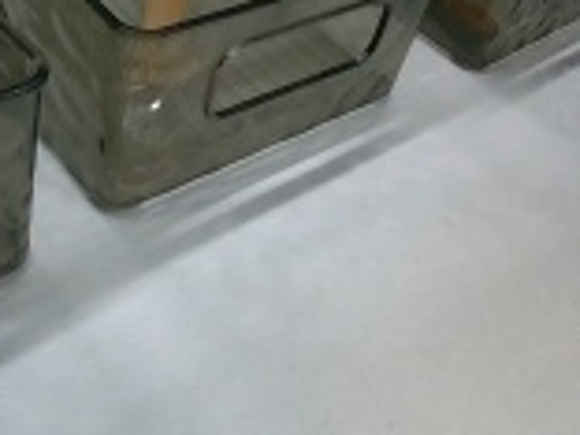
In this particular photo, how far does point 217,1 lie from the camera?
368 mm

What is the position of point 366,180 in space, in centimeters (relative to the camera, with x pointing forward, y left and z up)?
(31.5, -2.9, 1.5)

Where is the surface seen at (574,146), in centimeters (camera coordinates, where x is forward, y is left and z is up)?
(36.2, -12.4, 3.2)

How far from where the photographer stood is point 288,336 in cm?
25.8

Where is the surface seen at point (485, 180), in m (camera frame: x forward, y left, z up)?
(0.332, -0.078, 0.016)

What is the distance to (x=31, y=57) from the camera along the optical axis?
200 millimetres

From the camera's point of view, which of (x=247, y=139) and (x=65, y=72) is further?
(x=247, y=139)

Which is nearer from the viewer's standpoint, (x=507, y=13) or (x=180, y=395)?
(x=180, y=395)

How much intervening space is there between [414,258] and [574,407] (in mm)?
69

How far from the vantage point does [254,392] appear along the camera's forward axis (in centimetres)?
24.1

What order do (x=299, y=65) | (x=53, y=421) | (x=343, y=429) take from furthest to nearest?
(x=299, y=65) → (x=343, y=429) → (x=53, y=421)

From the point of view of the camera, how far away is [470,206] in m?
0.318

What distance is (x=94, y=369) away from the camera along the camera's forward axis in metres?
0.233

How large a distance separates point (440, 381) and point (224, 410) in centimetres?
7.0

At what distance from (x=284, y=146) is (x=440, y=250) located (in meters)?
0.071

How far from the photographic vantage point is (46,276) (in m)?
0.249

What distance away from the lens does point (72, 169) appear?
0.274 m

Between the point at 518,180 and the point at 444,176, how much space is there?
3.3cm

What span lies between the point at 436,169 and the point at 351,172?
0.125ft

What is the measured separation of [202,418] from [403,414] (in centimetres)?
6.1

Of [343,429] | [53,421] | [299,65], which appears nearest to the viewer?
[53,421]

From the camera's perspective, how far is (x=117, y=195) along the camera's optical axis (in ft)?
0.870

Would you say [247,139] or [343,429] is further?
[247,139]
